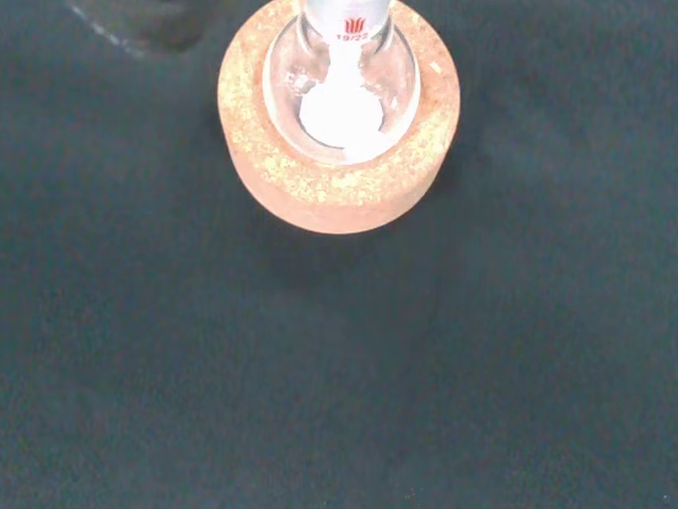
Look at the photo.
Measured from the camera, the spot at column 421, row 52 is 25.0 cm away.
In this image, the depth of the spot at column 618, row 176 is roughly 27.1 cm.
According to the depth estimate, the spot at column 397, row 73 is 23.5 cm from the camera.
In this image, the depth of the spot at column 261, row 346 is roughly 25.0 cm.
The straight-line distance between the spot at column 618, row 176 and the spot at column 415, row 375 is 10.4 cm.
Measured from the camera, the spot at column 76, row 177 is 26.3 cm away.
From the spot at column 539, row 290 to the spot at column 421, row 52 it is 9.0 cm.
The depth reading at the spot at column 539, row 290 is 25.9 cm.
